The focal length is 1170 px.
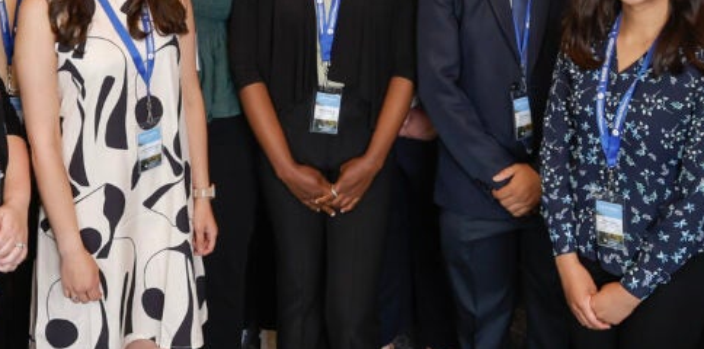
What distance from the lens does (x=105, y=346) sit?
9.02 feet

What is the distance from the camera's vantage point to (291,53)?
2.99 m

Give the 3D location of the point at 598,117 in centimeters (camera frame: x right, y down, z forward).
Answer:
(53, -12, 254)

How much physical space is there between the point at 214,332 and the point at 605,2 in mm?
1488

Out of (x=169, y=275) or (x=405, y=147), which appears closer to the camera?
(x=169, y=275)

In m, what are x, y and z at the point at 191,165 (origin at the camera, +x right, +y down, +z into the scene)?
(-0.41, -0.02, 2.96)

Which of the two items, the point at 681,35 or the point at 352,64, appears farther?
the point at 352,64

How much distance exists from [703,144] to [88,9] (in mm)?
1357

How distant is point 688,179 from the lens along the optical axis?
246 centimetres

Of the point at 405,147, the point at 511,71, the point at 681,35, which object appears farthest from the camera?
the point at 405,147

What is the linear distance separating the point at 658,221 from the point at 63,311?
136 centimetres

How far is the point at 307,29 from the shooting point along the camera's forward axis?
297cm

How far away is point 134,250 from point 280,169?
44 cm

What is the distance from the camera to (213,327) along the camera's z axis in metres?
3.37

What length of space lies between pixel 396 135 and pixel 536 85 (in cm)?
38

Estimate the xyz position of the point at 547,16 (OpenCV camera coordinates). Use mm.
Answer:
(493, -399, 2964)

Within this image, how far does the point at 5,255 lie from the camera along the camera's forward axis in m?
2.44

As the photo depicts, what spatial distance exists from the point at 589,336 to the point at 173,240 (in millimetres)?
1007

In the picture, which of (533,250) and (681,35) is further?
(533,250)

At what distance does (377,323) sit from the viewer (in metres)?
3.14

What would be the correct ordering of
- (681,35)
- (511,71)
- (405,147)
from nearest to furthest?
1. (681,35)
2. (511,71)
3. (405,147)

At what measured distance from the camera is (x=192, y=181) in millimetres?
2987

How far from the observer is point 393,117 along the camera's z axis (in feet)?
9.91
